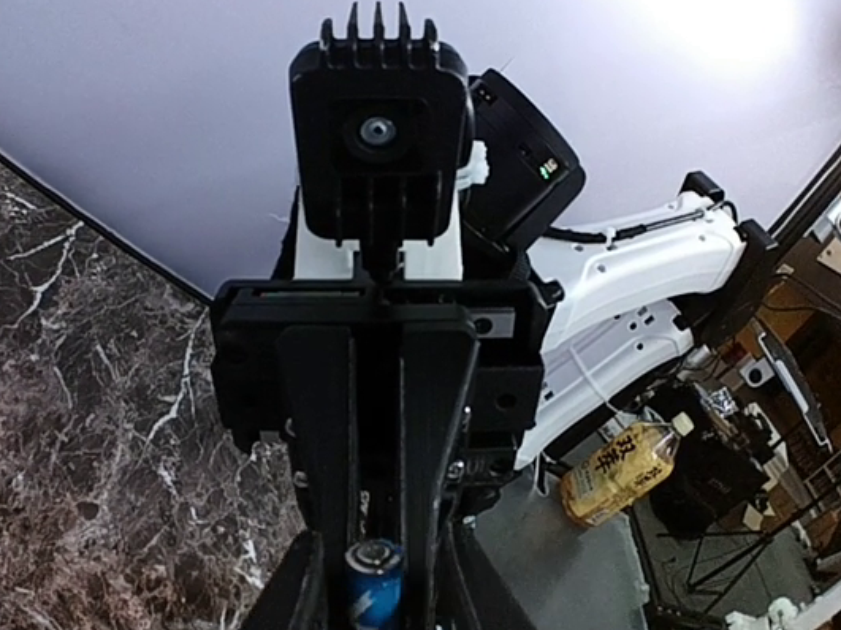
the blue battery distance to camera	9 centimeters
